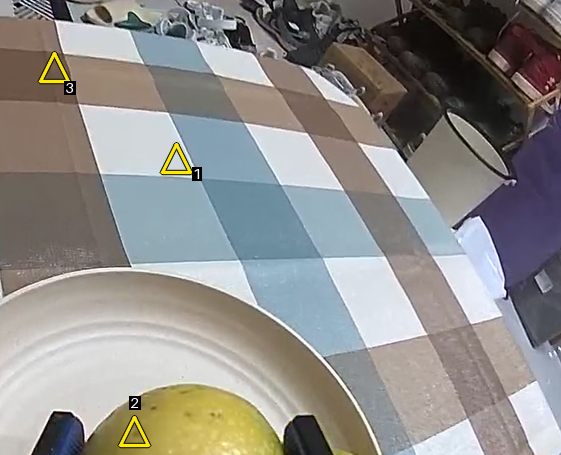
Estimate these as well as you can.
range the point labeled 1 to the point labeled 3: 0.126 m
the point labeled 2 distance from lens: 0.092 m
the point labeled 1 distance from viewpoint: 0.361 m
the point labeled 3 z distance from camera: 0.363 m
